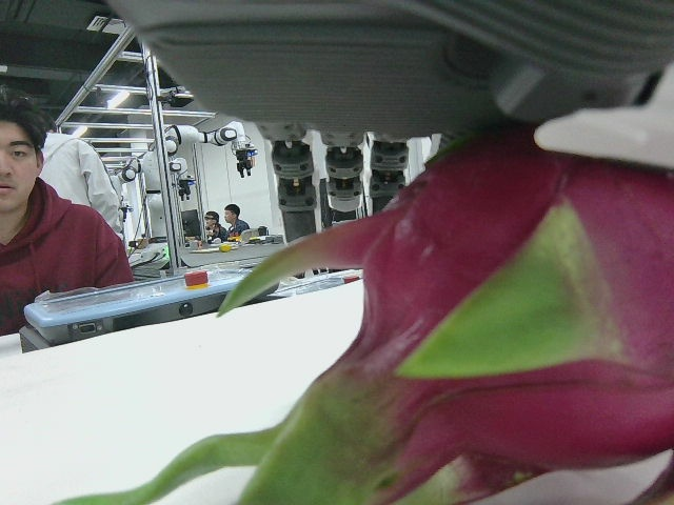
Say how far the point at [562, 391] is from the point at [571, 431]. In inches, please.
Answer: About 0.3 in
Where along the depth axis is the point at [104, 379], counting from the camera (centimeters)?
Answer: About 32.3 cm
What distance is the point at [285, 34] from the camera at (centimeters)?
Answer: About 7.7 cm
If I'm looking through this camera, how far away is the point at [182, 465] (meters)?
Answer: About 0.171 m
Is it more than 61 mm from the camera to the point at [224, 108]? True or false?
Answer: True
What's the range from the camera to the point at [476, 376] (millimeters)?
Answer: About 85 mm
